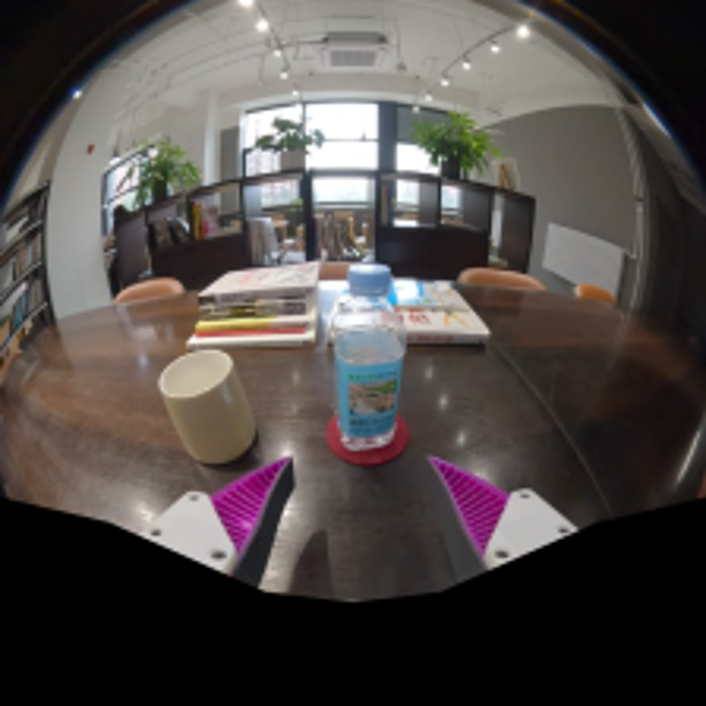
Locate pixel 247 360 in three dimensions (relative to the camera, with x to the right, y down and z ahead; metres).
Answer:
(-0.168, 0.014, 0.414)

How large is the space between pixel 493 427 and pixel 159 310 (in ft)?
2.73

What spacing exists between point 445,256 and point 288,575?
1707 mm

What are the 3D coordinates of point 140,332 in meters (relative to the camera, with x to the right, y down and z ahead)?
(-0.517, -0.048, 0.515)

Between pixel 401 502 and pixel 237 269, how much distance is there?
1615mm

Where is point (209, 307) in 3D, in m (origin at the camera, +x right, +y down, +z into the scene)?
(-0.273, -0.085, 0.468)

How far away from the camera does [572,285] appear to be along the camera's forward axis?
8.788 feet

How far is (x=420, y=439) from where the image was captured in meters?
0.28

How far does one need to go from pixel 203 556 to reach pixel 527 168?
5005mm

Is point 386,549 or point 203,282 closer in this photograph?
point 386,549

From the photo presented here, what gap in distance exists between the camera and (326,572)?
0.16 meters

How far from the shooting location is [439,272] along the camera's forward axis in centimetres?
160.9

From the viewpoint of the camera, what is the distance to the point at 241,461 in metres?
0.25

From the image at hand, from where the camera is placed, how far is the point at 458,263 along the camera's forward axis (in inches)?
62.50

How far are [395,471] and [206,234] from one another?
5.647 feet

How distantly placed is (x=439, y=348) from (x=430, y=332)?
0.103ft

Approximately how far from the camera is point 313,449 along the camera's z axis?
0.887 ft

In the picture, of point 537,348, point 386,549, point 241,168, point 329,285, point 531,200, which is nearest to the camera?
point 386,549

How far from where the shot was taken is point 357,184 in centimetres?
479.4

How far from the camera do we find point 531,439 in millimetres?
263

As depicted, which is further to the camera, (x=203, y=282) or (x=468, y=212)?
(x=468, y=212)

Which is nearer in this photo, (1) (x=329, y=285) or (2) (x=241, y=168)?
(1) (x=329, y=285)

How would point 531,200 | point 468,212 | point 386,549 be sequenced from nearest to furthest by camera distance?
point 386,549 < point 531,200 < point 468,212
